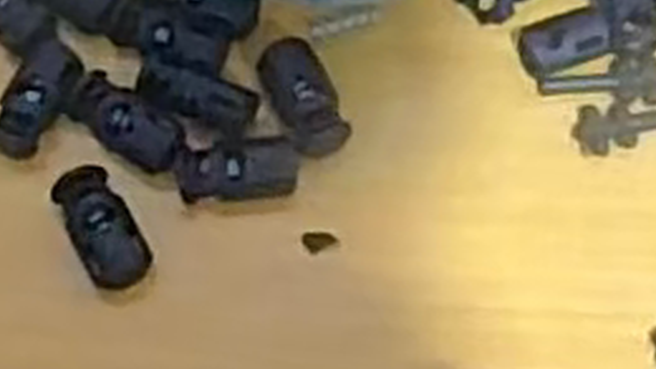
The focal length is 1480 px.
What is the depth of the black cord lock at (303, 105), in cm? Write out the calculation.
Endpoints: (273, 40), (331, 155)
Physical size ≈ 2.9 cm
Apparent size = √((331 - 273)² + (155 - 40)²) = 129 px
Depth = focal length × physical size / apparent size = 1480 × 2.9 / 129 = 33.3 cm
